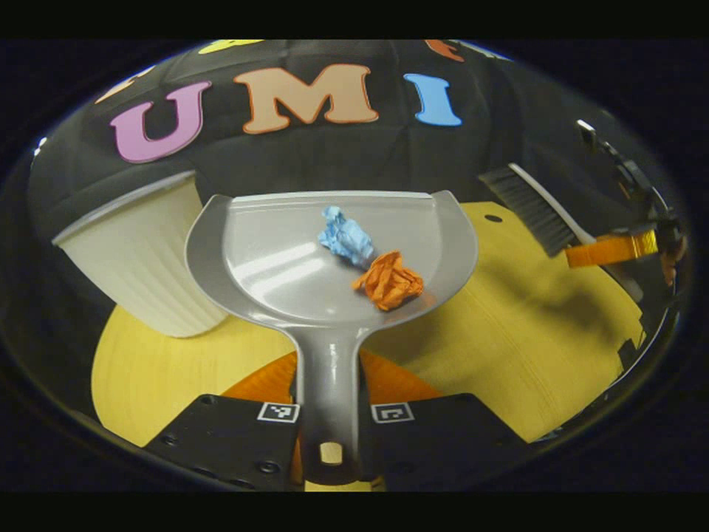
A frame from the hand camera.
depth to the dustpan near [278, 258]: 16.0 cm
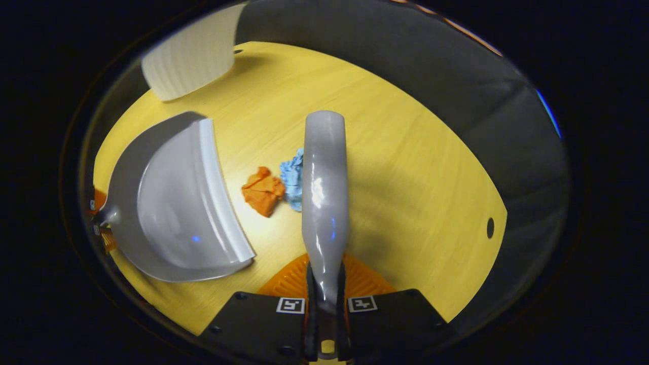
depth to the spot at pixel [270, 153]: 16.2 cm
